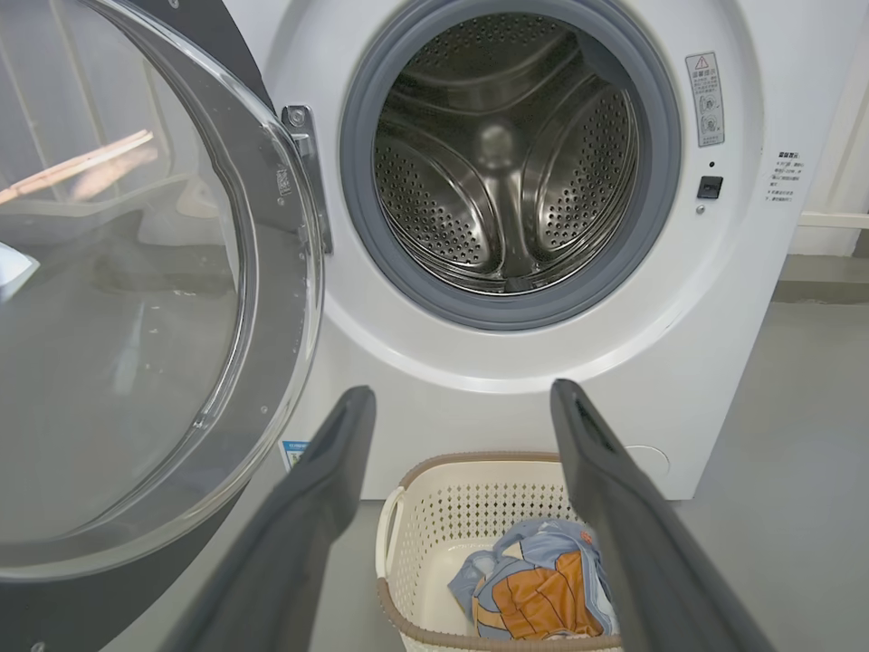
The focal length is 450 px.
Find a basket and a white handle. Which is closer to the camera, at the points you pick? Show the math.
Basket: at (470, 494), depth ≈ 56.1 cm
White handle: at (393, 503), depth ≈ 46.8 cm
Compare the depths: 46.8 < 56.1
Closer: white handle
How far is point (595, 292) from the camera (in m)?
0.484
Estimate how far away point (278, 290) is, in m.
0.321
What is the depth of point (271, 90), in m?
0.378
